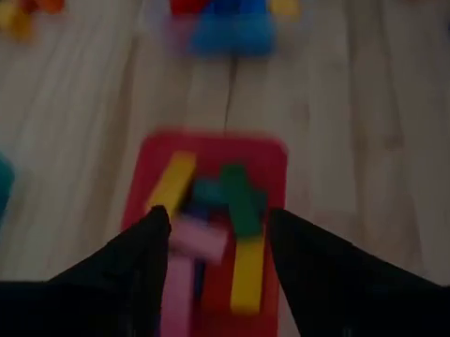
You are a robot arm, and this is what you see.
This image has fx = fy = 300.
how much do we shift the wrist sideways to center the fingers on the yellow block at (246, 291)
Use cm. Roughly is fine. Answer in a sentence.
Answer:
Compared with the fingertips, the yellow block at (246, 291) sits off to the side by 3 centimetres to the right.
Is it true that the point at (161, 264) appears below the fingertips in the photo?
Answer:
Yes.
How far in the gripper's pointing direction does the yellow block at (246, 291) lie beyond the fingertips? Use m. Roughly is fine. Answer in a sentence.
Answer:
Along where the gripper points, the separation between its tips and the yellow block at (246, 291) is 0.11 metres.
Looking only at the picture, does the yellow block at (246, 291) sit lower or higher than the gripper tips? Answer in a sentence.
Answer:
In the picture, the yellow block at (246, 291) appears lower than the gripper tips.
